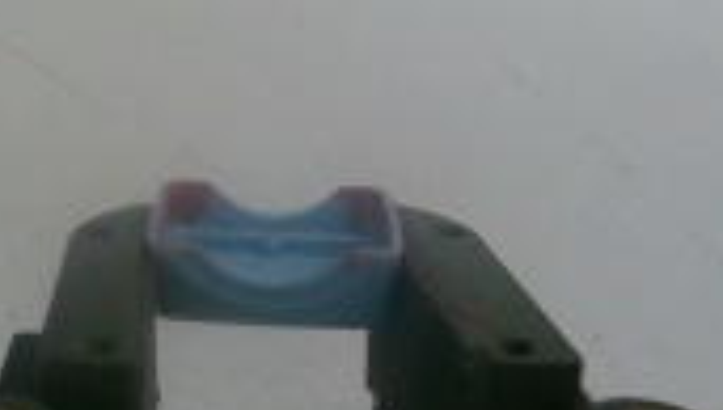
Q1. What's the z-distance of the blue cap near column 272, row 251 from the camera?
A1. About 8.3 cm.

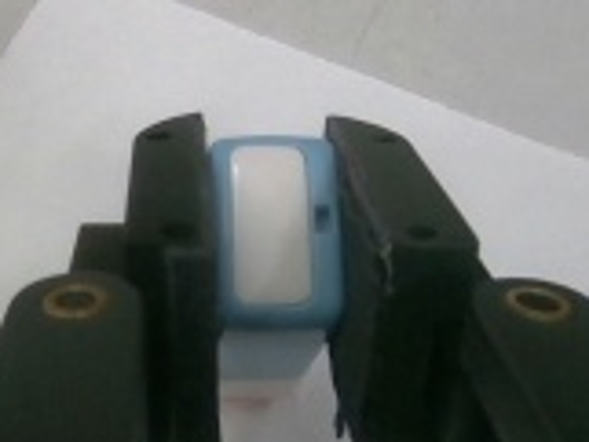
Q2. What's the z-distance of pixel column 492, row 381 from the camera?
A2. About 7.6 cm.

